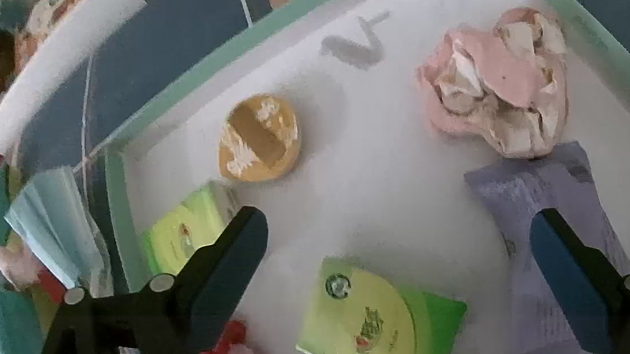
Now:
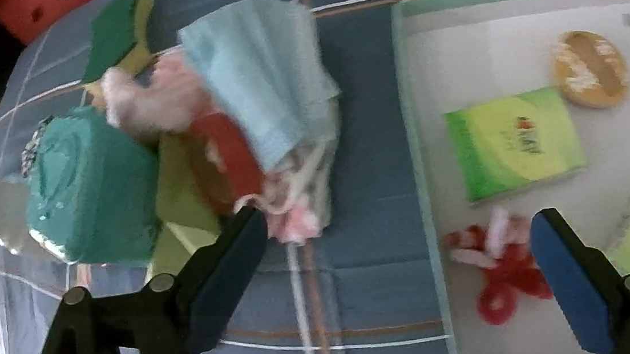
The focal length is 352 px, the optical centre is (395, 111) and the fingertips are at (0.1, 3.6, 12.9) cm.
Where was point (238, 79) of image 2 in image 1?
[38, 246]
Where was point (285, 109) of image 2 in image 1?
[66, 259]
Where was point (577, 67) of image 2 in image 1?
[235, 147]
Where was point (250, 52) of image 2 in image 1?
[39, 223]
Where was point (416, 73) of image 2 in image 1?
[136, 199]
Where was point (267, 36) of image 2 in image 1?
[45, 206]
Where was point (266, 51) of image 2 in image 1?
[47, 218]
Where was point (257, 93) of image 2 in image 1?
[49, 253]
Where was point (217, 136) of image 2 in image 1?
[46, 283]
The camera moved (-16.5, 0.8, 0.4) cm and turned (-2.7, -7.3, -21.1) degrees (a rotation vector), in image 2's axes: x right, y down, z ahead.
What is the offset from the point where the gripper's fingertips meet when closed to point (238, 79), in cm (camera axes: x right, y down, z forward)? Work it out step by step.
In image 1: (38, 246)
Lens distortion: too large to triangulate
Estimated depth ~ 15.8 cm
Right of the camera ~ -7.6 cm
Down from the camera ~ -1.6 cm
From the fingertips = (right, down, depth) - fingertips = (-7.6, -1.6, 15.8) - (0.1, 3.6, 12.9) = (-7.7, -5.2, 2.9) cm
Between the fingers? no
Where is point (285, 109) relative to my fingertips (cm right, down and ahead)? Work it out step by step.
In image 1: (66, 259)
Lens distortion: too large to triangulate
Estimated depth ~ 16.2 cm
Right of the camera = (x - centre x) * depth / focal length = (285 - 395) * 16.2 / 352 = -5.1 cm
Down from the camera = (y - centre y) * depth / focal length = (109 - 111) * 16.2 / 352 = -0.1 cm
From the fingertips = (right, down, depth) - fingertips = (-5.1, -0.1, 16.2) - (0.1, 3.6, 12.9) = (-5.2, -3.7, 3.3) cm
Between the fingers? no
